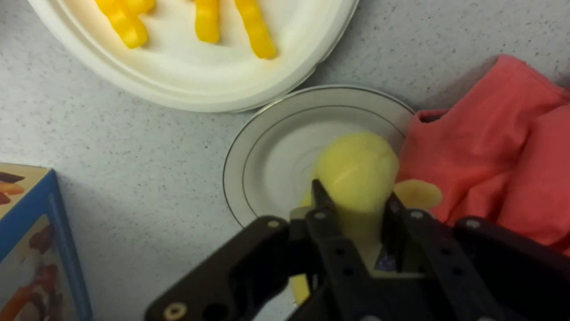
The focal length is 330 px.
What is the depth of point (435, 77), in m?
0.211
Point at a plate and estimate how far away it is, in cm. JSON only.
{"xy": [276, 169], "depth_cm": 24.3}
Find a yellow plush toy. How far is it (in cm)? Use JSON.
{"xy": [358, 162], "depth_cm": 14.6}
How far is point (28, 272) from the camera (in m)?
0.238
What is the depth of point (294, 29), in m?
0.187
